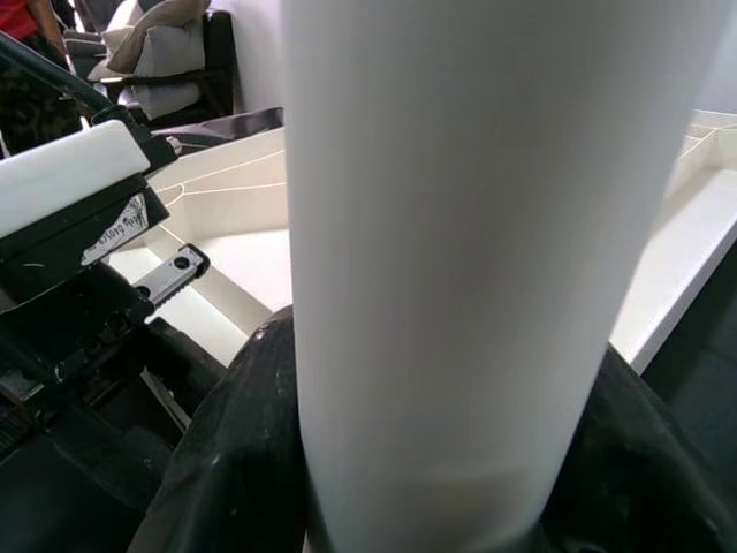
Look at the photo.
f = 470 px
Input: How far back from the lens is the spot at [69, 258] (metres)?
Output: It's 0.101 metres away.
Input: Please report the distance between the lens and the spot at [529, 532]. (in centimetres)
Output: 6.1 centimetres.
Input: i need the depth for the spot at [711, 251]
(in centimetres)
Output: Roughly 24.3 centimetres.
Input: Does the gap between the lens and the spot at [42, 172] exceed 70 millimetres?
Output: yep
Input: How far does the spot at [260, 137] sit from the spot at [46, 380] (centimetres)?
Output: Roughly 29.0 centimetres in a straight line.
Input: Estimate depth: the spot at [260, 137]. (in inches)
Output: Roughly 14.8 inches.
